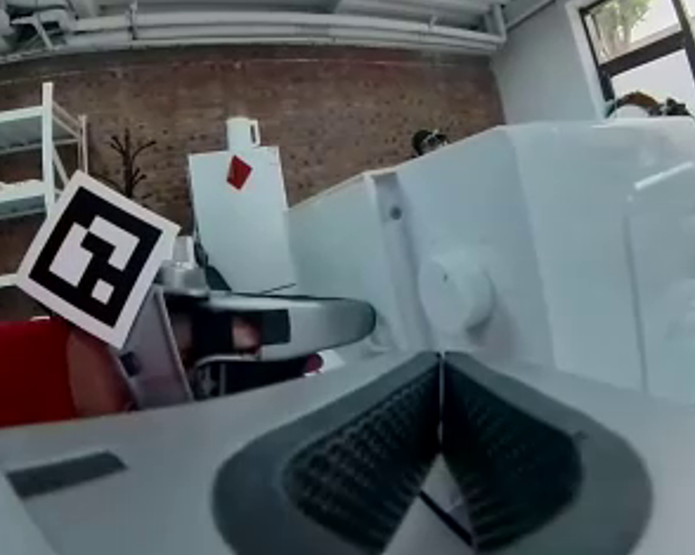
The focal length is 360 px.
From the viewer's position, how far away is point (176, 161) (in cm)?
248.0

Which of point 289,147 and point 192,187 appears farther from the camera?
point 289,147

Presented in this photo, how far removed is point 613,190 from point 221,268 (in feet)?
6.936

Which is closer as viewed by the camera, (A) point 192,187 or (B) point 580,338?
(B) point 580,338

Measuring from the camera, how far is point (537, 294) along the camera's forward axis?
0.419ft

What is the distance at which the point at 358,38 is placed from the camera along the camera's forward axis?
254.6 centimetres

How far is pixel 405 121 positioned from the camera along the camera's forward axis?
2.910 m

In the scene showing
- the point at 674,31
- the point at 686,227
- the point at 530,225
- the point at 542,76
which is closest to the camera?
the point at 530,225

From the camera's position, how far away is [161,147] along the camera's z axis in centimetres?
243.9

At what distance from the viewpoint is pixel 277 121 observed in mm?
2642

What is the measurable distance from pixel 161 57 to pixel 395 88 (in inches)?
76.72

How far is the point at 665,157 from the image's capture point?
0.168m

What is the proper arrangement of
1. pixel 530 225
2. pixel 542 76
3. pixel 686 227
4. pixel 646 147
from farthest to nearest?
pixel 542 76 > pixel 686 227 > pixel 646 147 > pixel 530 225

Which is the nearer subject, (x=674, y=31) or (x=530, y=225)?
(x=530, y=225)

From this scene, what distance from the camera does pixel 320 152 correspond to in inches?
108.48

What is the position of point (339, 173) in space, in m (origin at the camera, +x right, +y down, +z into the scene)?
(-0.085, -0.819, 2.811)

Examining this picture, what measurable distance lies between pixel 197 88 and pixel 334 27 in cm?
114.5

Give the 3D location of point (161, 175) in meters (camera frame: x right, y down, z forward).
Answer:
(-1.346, -0.655, 2.460)

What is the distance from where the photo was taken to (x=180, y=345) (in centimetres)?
19.2

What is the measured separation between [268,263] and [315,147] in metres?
1.118

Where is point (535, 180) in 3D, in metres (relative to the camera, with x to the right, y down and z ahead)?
(0.072, -0.035, 0.121)

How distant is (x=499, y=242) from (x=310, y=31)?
2887mm

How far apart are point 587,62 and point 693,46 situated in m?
0.931
